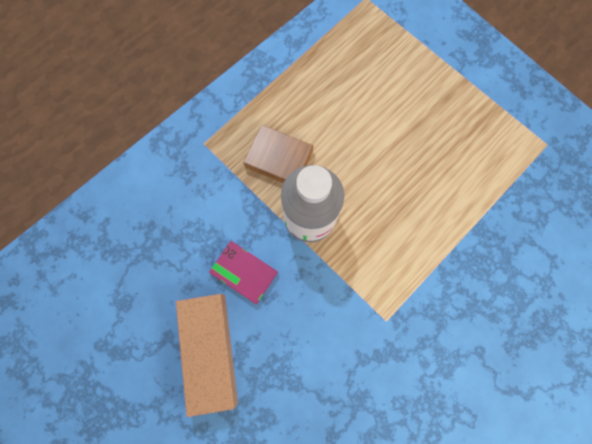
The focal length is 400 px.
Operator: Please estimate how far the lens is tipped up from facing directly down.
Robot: Approx. 13°
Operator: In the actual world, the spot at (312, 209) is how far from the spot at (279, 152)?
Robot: Approx. 0.13 metres
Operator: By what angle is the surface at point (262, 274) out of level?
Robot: Approx. 0°
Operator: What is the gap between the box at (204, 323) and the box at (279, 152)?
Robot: Approx. 0.15 metres
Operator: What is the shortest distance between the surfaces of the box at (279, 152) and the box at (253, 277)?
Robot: Approx. 0.09 metres
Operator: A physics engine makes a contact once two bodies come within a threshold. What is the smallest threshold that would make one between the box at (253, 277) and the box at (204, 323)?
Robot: Approx. 0.01 metres
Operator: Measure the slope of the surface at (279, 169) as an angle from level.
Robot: Approx. 0°
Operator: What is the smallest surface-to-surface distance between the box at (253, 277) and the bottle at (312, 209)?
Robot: Approx. 0.04 metres
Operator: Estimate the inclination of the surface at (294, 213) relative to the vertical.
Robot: Approx. 32°
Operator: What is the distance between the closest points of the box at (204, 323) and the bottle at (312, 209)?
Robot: Approx. 0.10 metres
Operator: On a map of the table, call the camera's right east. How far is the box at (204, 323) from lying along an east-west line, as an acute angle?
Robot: Approx. 81°
